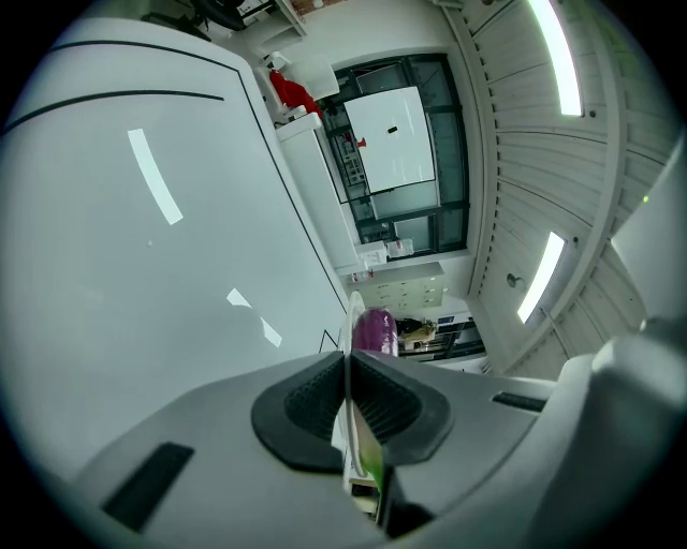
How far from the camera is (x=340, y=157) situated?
2.27 metres

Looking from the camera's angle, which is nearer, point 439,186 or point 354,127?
point 354,127

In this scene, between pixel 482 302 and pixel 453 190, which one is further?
pixel 482 302

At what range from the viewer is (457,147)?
1931 mm

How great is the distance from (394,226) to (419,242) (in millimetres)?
659

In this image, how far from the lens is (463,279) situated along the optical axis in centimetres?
308.7

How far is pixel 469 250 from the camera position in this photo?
280.1cm

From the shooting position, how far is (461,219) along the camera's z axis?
2695 millimetres

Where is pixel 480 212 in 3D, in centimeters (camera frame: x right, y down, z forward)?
(233.5, -103.9, 220.6)

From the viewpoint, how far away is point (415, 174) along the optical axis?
1743mm

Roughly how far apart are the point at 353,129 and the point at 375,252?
5.622 feet

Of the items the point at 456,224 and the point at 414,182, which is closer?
the point at 414,182

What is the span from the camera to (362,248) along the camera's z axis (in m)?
2.66

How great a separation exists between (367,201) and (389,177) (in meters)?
0.92

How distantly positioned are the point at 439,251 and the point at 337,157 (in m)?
2.68

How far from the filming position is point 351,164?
2.33m

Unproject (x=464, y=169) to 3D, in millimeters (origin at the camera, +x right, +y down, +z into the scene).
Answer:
(2045, -1768, 2111)
